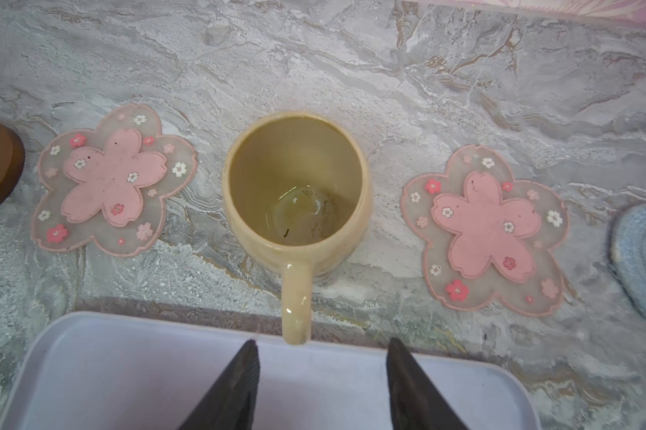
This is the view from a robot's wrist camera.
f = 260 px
1. Is the tray at <72, 379> positioned less than 100 mm from the arm's fingertips? True or false?
False.
